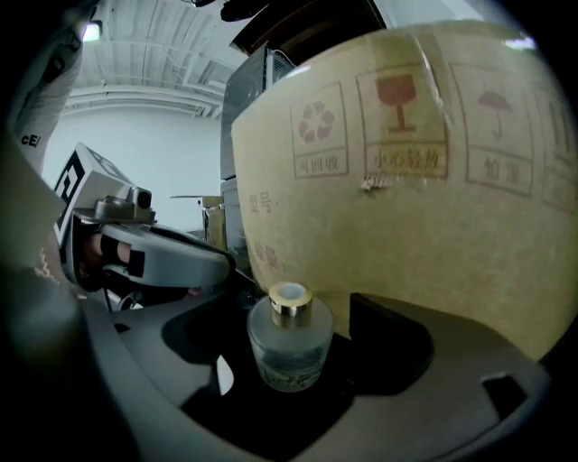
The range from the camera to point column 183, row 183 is 173.7 centimeters.
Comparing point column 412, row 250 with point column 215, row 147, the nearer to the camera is point column 412, row 250.
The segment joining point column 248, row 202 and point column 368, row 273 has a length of 17.4 centimeters.
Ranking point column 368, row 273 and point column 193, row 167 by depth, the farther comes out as point column 193, row 167.
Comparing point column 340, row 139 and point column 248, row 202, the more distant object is point column 248, row 202.
